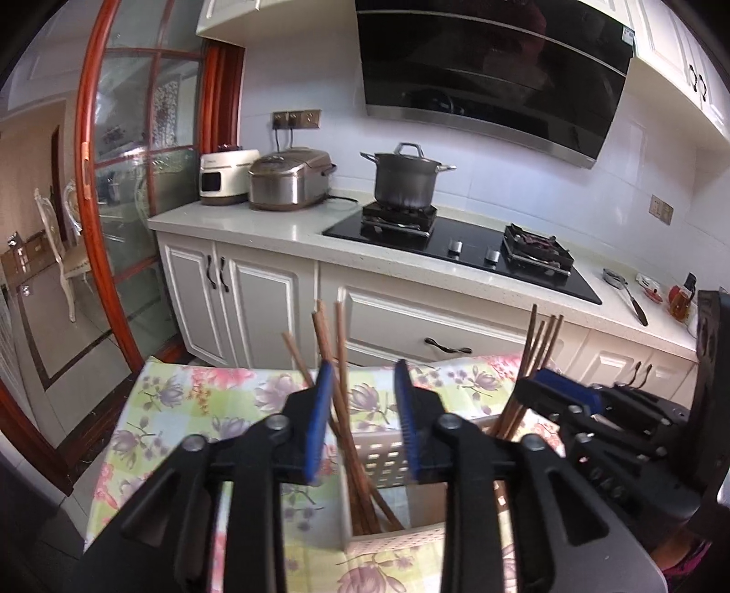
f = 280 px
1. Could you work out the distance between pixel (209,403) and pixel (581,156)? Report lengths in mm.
1285 mm.
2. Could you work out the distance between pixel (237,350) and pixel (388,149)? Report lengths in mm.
1022 mm.
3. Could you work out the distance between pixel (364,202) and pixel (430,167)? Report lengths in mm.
406 mm.
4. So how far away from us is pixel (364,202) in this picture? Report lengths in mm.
1090 mm.
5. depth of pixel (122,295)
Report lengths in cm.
93.4 cm.
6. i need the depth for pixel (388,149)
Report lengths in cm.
103.7 cm.
